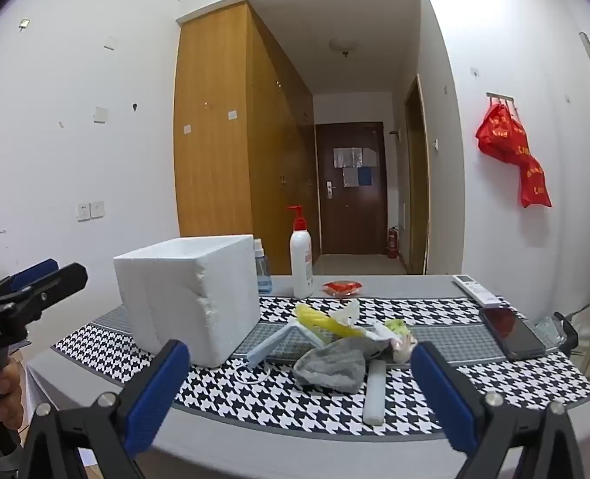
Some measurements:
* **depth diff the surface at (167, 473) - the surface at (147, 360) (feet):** -0.5
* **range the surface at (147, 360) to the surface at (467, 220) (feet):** 5.0
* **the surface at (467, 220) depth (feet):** 4.1
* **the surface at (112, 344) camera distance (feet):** 1.3
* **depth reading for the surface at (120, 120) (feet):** 3.9
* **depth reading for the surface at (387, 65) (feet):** 8.6
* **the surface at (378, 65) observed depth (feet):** 8.6
